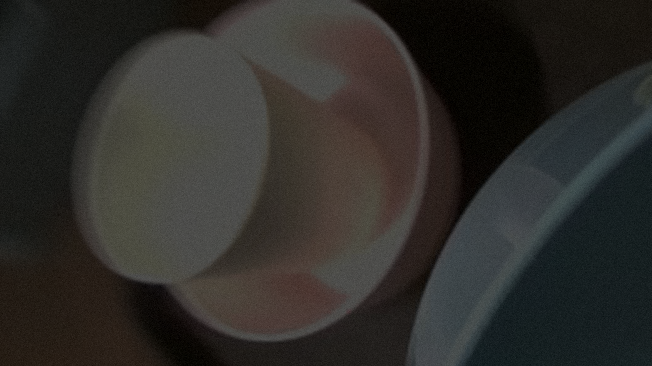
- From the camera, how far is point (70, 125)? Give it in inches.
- 15.4 inches
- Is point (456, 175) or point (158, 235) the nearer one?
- point (158, 235)
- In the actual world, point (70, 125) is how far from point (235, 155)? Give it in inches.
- 7.3 inches
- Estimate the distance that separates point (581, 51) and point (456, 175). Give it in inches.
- 2.3 inches
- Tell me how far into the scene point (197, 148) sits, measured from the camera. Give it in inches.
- 9.5 inches
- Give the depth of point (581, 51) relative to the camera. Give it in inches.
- 10.4 inches
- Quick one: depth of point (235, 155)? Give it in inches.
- 9.1 inches
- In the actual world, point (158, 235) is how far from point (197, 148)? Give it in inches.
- 1.1 inches
